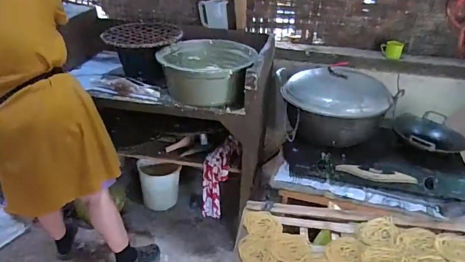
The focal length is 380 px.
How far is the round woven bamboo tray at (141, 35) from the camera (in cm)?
169.4
